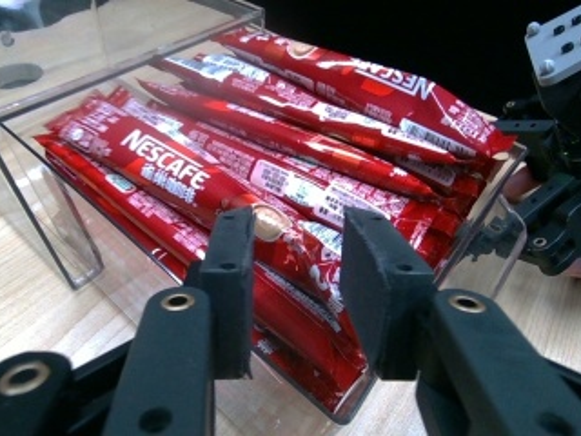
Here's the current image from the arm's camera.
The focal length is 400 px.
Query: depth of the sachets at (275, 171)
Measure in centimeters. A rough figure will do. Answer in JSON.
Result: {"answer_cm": 15}
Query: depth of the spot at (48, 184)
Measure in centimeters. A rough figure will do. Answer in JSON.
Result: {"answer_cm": 16}
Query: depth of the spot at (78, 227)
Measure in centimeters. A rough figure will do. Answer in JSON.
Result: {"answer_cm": 17}
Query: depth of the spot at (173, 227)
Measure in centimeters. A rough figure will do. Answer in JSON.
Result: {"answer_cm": 13}
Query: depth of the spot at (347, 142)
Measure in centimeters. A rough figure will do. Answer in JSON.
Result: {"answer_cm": 16}
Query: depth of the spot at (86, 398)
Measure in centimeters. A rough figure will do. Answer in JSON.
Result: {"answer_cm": 6}
